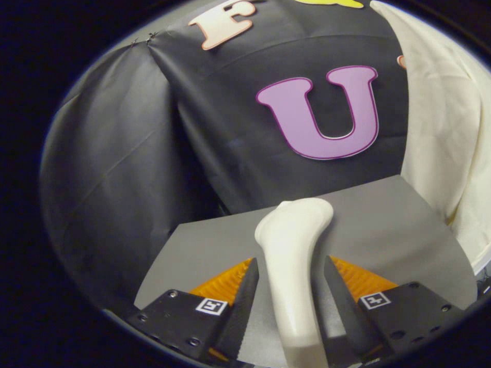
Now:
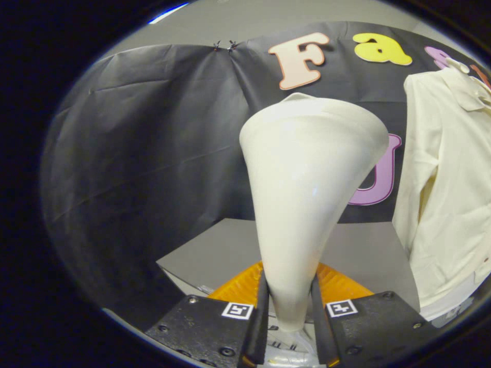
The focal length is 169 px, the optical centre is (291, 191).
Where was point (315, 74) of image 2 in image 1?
[245, 23]
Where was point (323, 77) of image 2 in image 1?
[256, 23]
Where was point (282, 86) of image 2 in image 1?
[205, 46]
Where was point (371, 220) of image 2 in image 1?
[360, 178]
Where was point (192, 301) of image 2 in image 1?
on the gripper
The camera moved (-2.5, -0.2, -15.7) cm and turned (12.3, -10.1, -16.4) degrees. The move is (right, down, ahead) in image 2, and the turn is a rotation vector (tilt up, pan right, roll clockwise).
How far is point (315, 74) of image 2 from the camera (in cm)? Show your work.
Same point in image 1: (245, 23)
Lens distortion: too large to triangulate
Depth ≈ 45.7 cm
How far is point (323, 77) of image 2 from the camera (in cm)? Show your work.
Same point in image 1: (256, 23)
Lens distortion: too large to triangulate
Depth ≈ 45.5 cm
